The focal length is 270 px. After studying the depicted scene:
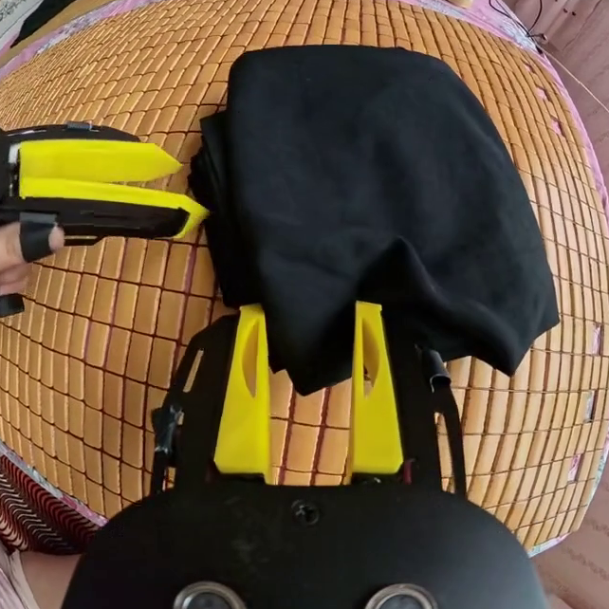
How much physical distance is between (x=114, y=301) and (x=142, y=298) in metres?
0.035

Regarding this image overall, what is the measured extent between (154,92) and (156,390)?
38.6 centimetres

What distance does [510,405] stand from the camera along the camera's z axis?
0.720 ft

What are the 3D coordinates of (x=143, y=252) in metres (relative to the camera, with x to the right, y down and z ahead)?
(-0.160, -0.051, 0.237)

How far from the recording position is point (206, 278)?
23.3 cm

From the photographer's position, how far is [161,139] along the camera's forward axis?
257mm

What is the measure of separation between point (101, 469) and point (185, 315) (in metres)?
0.202

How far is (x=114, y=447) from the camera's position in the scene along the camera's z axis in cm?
21.1

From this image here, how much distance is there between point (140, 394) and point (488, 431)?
1.131 ft

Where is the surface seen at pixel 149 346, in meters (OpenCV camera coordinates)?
(-0.145, 0.039, 0.224)

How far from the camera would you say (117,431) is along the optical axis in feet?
0.698

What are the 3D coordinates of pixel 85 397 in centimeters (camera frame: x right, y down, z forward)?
(-23.0, 9.7, 21.6)

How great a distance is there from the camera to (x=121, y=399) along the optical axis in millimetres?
217

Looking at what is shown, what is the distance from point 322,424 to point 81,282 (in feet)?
0.951

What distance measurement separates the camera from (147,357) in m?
0.223

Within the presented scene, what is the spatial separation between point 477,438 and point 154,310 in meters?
0.341

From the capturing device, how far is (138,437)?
0.212 m

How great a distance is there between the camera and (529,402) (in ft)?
0.720
